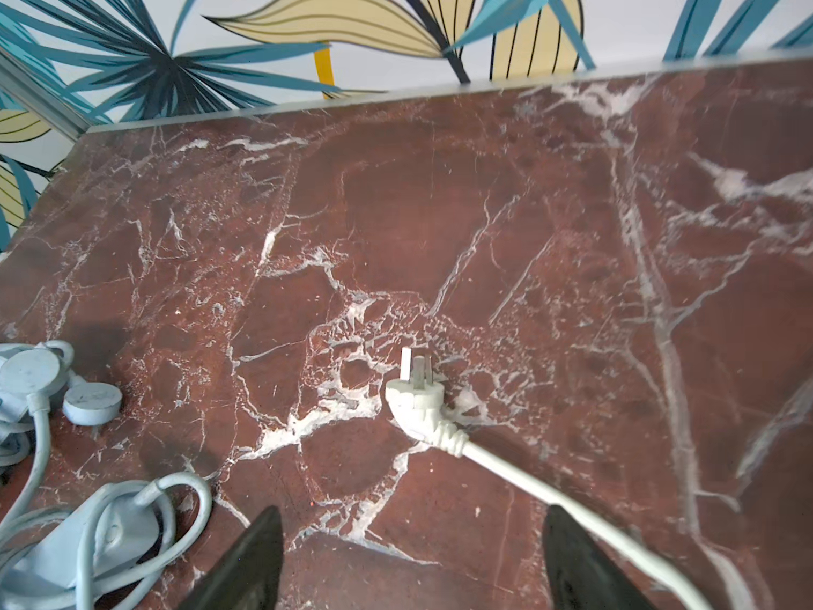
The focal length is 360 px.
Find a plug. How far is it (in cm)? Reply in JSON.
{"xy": [413, 392], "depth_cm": 20.7}
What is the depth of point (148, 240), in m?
0.395
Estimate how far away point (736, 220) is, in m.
0.212
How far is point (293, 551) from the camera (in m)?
0.221
